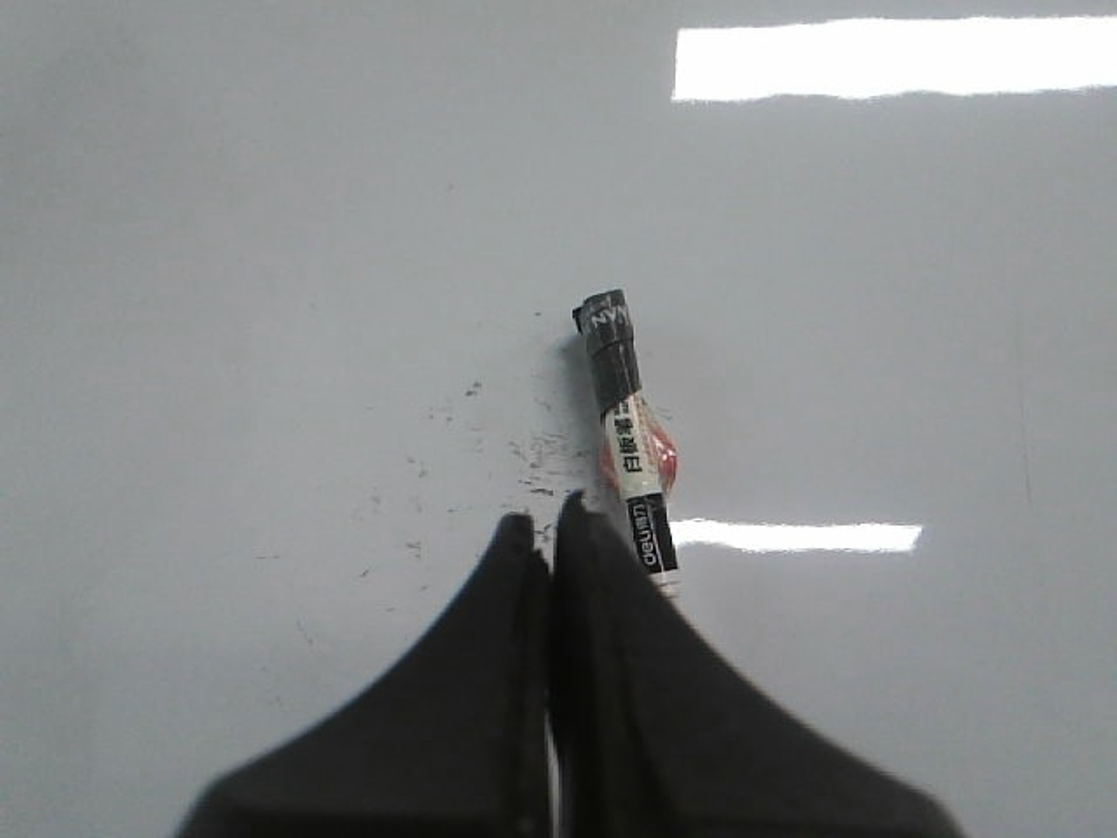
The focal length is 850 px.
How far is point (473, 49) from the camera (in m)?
0.39
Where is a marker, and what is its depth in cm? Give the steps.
Pixel: (641, 453)
Endpoints: (592, 298), (678, 580)
Size in pixels = √((678 − 592)² + (580 − 298)²) = 295 px
Physical size ≈ 11.0 cm
Distance from the camera = focal length × physical size ÷ size in pixels = 850 × 11.0 ÷ 295 = 31.7 cm
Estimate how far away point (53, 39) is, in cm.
38.6
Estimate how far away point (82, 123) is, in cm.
37.7
